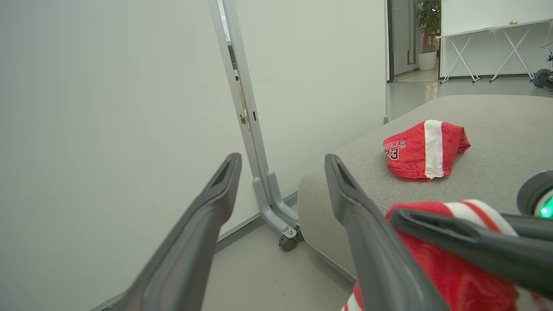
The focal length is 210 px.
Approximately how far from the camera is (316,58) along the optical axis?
0.93 metres

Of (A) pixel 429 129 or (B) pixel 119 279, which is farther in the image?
(B) pixel 119 279

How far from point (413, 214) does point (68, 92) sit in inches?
28.00

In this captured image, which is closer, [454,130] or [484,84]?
[454,130]

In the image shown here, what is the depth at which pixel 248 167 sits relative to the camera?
32.21 inches

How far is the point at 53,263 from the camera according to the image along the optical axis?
1.694 feet

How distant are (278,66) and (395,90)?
323.4cm

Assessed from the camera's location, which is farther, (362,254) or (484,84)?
(484,84)

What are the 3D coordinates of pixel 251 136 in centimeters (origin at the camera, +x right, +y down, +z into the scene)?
(-9.5, -4.7, 81.5)

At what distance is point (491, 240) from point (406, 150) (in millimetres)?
440

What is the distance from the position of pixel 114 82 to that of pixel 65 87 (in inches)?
4.17

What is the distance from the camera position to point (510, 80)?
2.66 metres

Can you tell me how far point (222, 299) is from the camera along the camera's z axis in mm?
638

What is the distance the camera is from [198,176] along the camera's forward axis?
28.20 inches

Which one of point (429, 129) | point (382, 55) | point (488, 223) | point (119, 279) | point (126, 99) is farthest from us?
point (382, 55)

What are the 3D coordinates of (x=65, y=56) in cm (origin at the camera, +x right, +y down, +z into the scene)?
(-50.3, -22.0, 47.4)

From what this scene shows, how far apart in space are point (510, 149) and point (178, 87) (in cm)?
88.9

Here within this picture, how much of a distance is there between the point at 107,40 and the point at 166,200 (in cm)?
47.3

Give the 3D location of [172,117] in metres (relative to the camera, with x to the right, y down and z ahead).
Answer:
(-0.317, -0.096, 0.641)

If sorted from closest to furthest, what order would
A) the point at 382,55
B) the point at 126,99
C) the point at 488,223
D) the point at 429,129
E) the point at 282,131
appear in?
the point at 488,223
the point at 429,129
the point at 126,99
the point at 282,131
the point at 382,55

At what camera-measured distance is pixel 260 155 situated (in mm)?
848

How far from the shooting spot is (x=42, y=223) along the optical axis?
49.5 centimetres

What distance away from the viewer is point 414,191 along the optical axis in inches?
16.56
